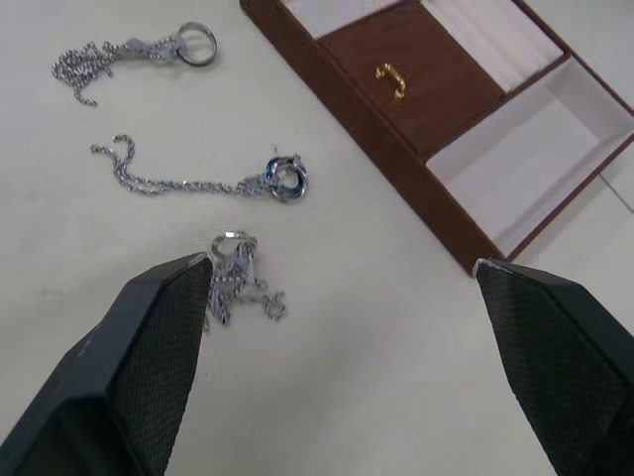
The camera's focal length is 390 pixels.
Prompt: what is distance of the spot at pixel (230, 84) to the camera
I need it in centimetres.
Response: 20.9 cm

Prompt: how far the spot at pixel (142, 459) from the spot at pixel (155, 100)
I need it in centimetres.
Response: 17.7 cm

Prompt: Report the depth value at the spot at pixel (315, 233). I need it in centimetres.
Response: 19.1 cm

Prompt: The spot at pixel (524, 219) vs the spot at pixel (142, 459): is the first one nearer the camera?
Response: Nope

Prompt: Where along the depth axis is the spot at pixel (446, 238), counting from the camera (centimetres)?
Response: 20.4 cm

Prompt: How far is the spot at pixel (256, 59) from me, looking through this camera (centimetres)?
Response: 21.8 cm

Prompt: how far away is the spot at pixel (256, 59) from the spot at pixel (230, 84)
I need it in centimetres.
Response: 2.4 cm

